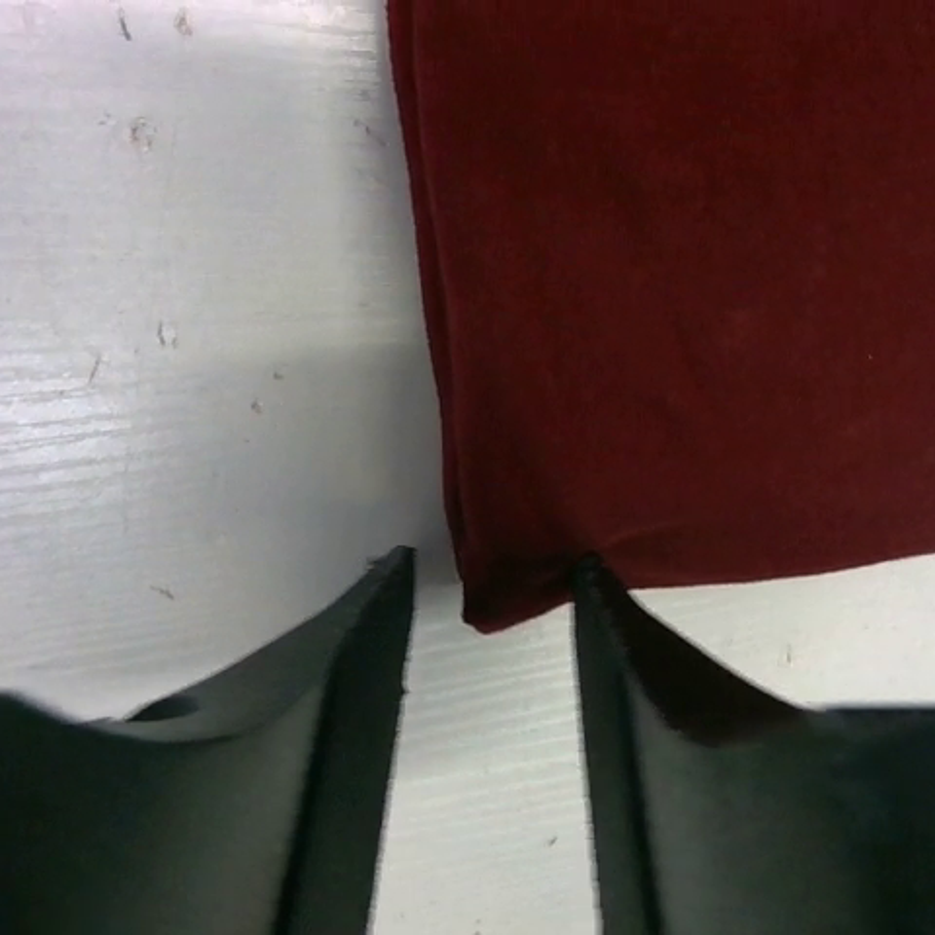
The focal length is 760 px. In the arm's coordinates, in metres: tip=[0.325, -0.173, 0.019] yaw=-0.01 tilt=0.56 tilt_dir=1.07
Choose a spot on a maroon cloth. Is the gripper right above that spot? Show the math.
Maroon cloth: pixel (780, 267)
Where the gripper would land: (485, 599)
Gap right in the picture ≈ 0.053 m
Gap up in the picture ≈ 0.063 m
Picture right, in the arm's axes = (cos(yaw), sin(yaw)) = (cos(-0.01), sin(-0.01)) = (1.000, -0.010)
Picture up, in the arm's axes = (-sin(yaw), cos(yaw)) = (0.010, 1.000)
Move = gap right · picture right + gap up · picture up = 0.053 · (1.000, -0.010) + 0.063 · (0.010, 1.000) = (0.054, 0.062) m
Goal = tip + move = (0.325, -0.173) + (0.054, 0.062) = (0.379, -0.111) m
Distance to move = √(0.054² + 0.062²) = 0.082 m
Lined up (within 0.02 m)? 0.082 ≥ 0.02, so no
